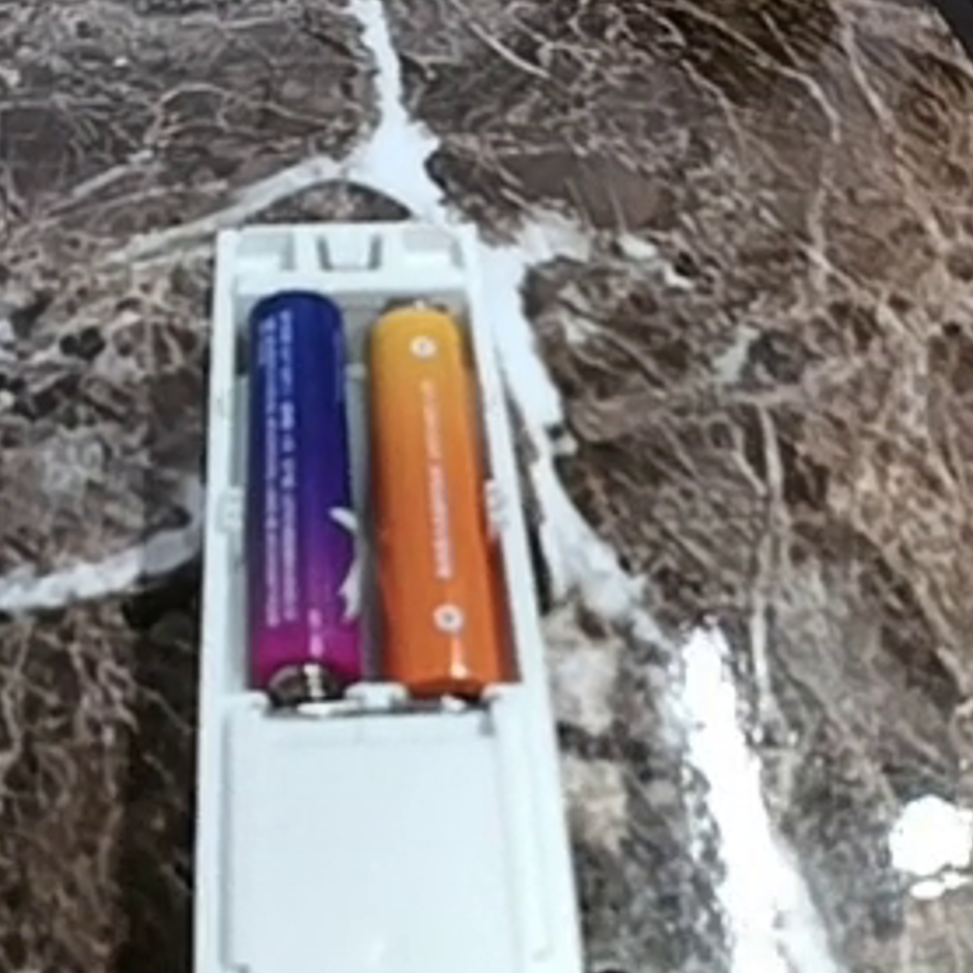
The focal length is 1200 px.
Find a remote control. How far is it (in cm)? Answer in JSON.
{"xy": [379, 957], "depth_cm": 8.1}
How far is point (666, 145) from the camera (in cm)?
17.8
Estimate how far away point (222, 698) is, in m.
0.10
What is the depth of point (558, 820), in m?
0.09
